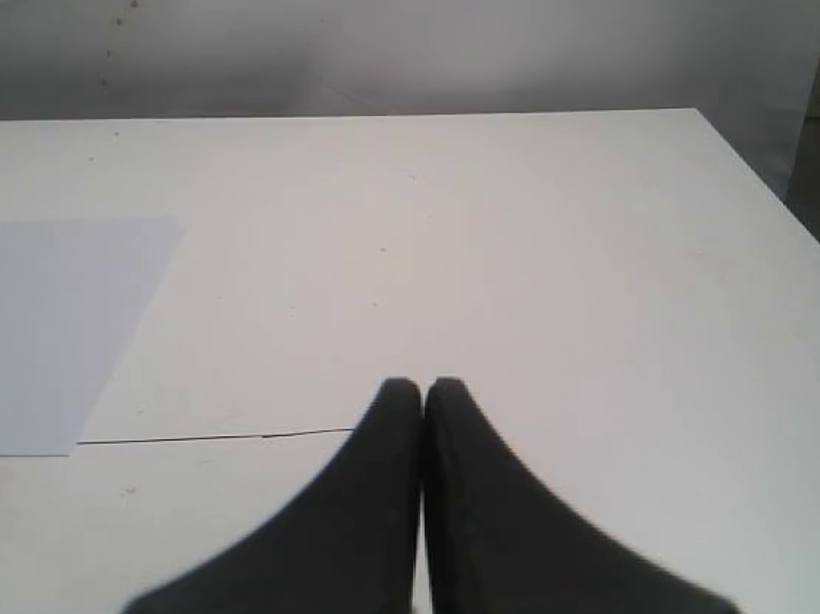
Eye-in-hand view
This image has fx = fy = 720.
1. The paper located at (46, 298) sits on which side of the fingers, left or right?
Left
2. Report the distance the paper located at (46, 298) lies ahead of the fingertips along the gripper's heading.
0.307 m
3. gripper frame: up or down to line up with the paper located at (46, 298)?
Down
